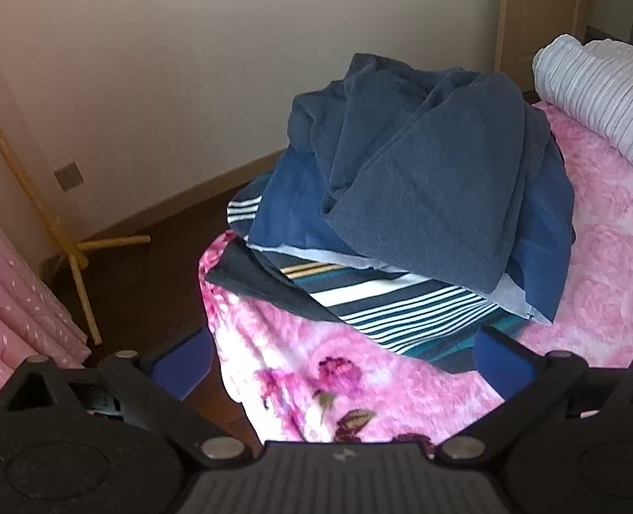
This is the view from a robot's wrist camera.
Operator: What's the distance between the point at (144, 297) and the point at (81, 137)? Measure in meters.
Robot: About 0.602 m apart.
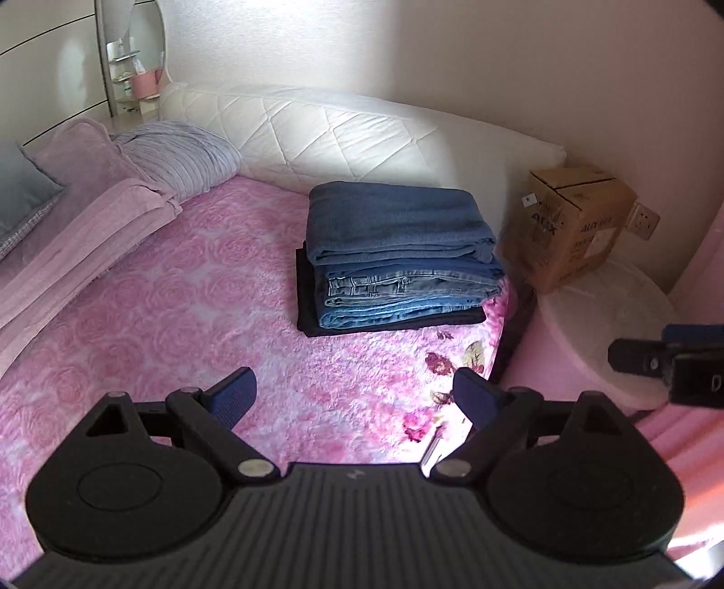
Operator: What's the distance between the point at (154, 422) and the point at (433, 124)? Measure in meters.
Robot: About 0.840 m apart.
